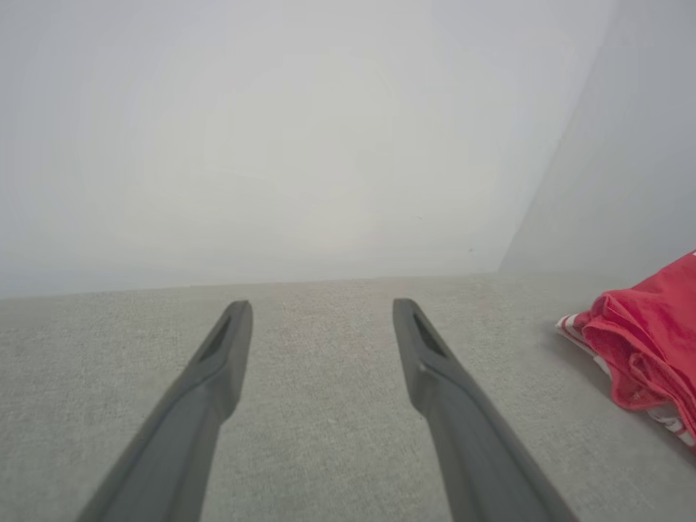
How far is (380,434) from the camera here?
220mm

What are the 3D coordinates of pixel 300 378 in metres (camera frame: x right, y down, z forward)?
(-0.033, 0.081, 0.248)

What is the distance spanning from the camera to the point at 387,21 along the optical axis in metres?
0.42

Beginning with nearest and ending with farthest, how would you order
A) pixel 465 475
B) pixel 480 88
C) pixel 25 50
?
1. pixel 465 475
2. pixel 25 50
3. pixel 480 88

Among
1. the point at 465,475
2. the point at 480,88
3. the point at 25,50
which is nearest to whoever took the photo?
the point at 465,475

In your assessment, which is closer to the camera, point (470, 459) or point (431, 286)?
point (470, 459)

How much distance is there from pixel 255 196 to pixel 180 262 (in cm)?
14.1

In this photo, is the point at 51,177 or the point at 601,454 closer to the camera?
the point at 601,454

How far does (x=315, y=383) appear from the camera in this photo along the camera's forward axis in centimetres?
24.5

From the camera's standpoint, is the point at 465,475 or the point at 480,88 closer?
the point at 465,475

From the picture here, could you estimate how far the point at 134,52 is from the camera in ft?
1.12

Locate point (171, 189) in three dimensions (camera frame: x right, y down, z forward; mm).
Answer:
(-220, -89, 428)

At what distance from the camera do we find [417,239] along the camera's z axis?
2.119 feet

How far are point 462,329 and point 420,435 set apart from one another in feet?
0.41

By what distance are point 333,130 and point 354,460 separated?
0.40m

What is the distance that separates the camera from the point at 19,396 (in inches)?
8.05

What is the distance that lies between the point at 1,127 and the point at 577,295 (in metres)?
0.65

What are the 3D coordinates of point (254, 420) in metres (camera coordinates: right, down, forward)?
(-0.057, 0.097, 0.215)

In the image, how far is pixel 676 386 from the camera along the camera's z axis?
0.871 ft

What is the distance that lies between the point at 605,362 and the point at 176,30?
20.06 inches

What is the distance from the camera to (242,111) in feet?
1.36

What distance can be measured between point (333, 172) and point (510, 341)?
1.040 ft

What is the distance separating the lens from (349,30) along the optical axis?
1.354 ft
